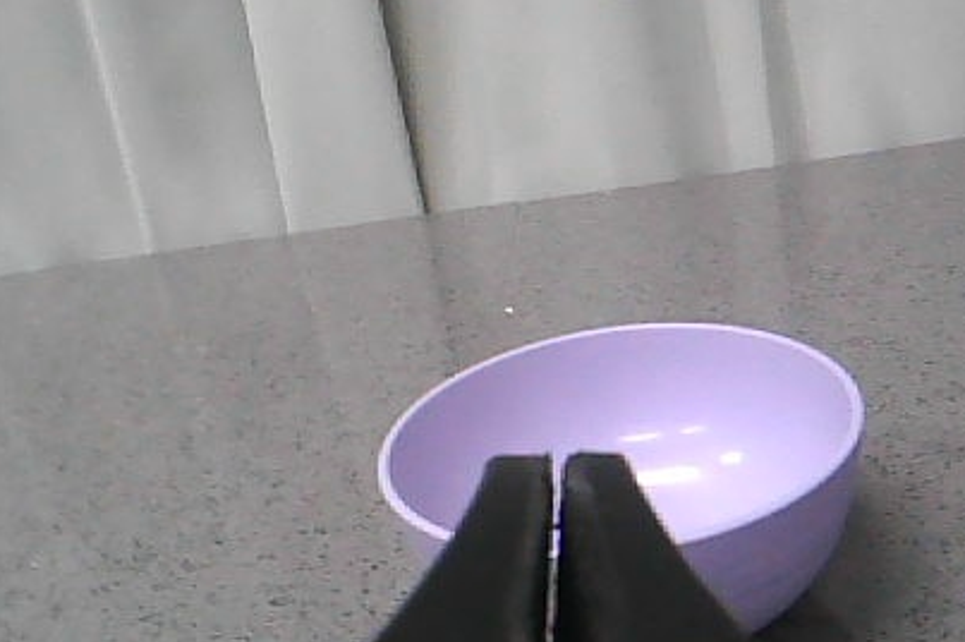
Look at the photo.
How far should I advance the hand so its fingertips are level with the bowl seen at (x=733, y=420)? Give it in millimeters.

225

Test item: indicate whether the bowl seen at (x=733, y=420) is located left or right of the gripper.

right

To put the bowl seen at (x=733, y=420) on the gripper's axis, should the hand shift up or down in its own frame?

down

